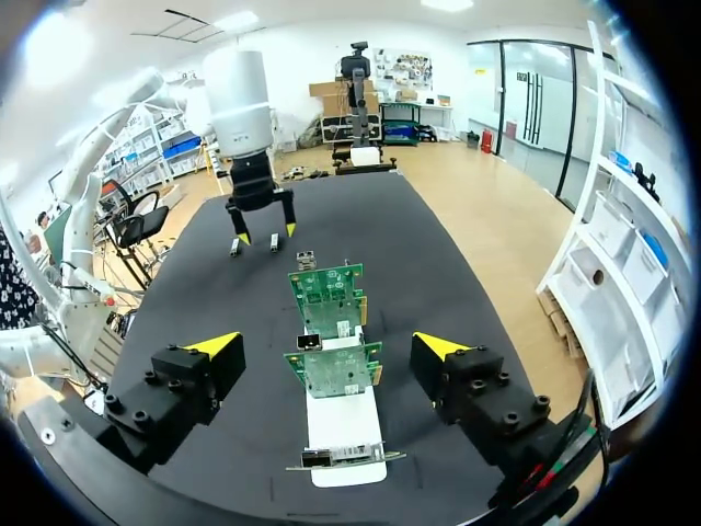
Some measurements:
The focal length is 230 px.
more distant of the white holder near [347, 421] / the surface at [193, 270]: The surface at [193, 270]
depth of the metal network port near [305, 260]: 19.8 cm
real distance the metal network port near [305, 260] to the white holder near [347, 421]: 18.7 cm
more distant of the surface at [233, 104] / the surface at [363, 152]: The surface at [363, 152]
camera-to-surface at [308, 235] distance: 48.9 cm
